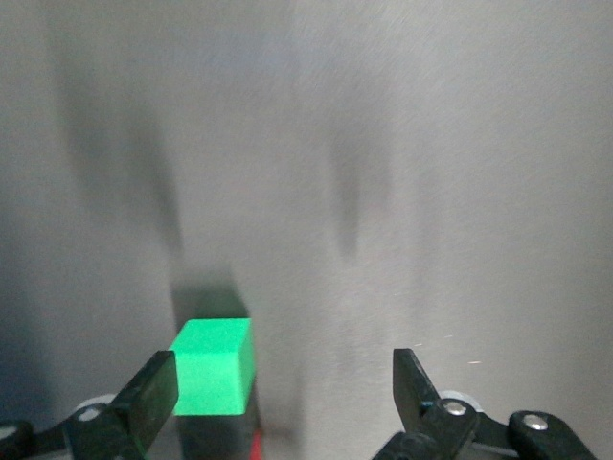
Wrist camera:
(1) How far away from the viewer does the green cube sit? I need it in inches. Tell me briefly. Don't guess: give 'missing' if it isn't shown.
Solution: Close to 6.7in.
(2) Range to the surface at (185, 382)? I need it in inches. Tell me briefly.
Solution: Roughly 6.7in.
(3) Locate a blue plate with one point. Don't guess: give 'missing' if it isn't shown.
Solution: missing
(4) Which has the larger depth value, the surface at (123, 121) or the surface at (274, 353)? Tell me briefly.
Solution: The surface at (274, 353), I'd say.
